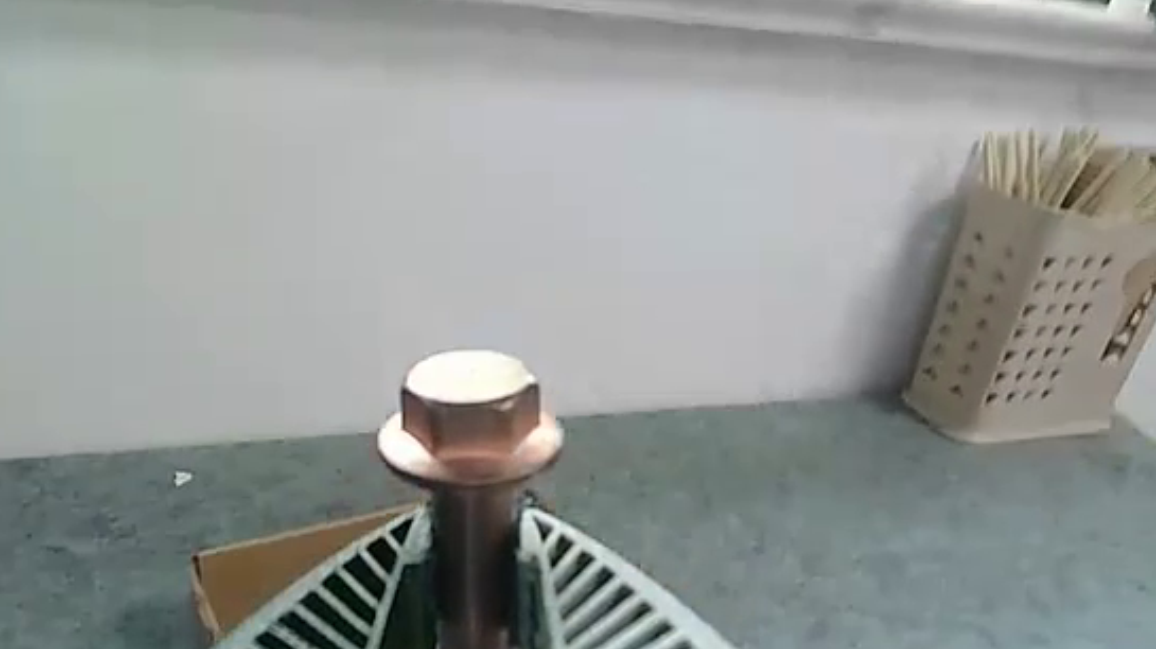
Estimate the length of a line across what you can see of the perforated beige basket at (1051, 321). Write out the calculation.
Actual size ≈ 15.7 cm
Edge pixels: (1004, 440), (1079, 214)
Size in pixels = √((1079 - 1004)² + (440 - 214)²) = 238 px
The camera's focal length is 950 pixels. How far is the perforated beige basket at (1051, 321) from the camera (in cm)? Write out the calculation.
Depth = focal length × actual size / size in pixels = 950 × 15.7 / 238 = 62.7 cm
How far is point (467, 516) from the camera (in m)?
0.118
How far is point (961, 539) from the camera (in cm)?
54.3
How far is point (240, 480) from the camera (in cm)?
49.9
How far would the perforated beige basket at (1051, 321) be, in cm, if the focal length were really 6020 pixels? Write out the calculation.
Depth = focal length × actual size / size in pixels = 6020 × 15.7 / 238 = 397.1 cm
